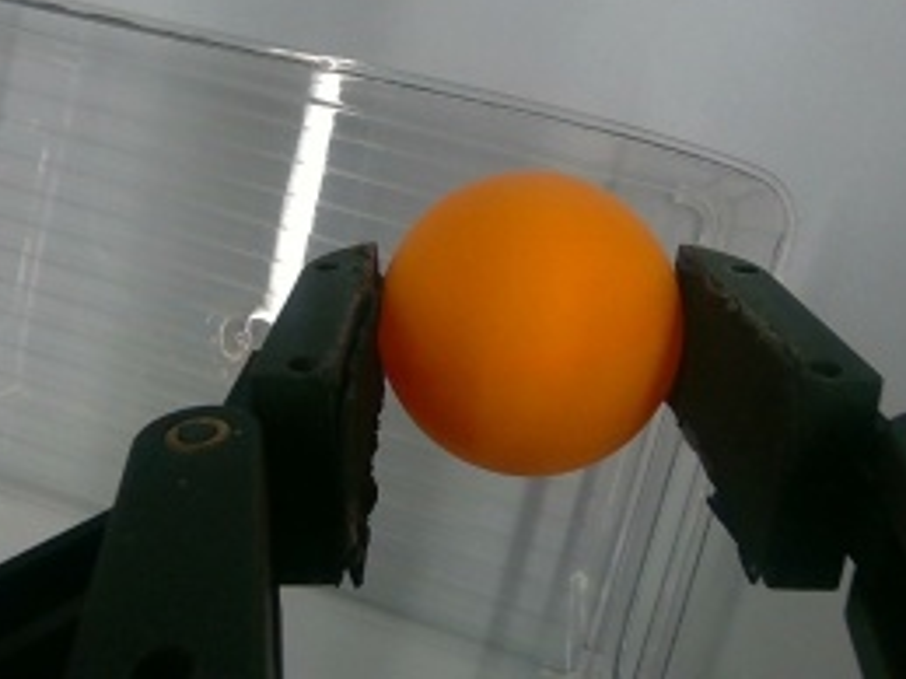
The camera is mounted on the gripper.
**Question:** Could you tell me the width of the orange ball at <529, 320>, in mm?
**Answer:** Roughly 34 mm.

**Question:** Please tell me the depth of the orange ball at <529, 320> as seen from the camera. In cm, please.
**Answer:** About 7.8 cm.

